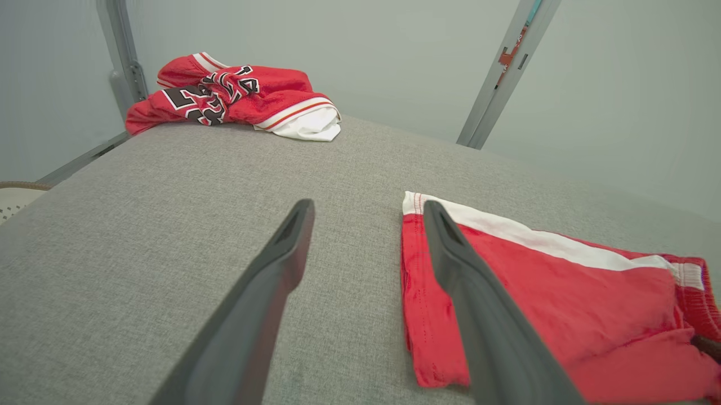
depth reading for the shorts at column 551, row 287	22.8cm
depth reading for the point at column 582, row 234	32.1cm
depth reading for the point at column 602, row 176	75.8cm
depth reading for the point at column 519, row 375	5.3cm
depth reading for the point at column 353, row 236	25.3cm
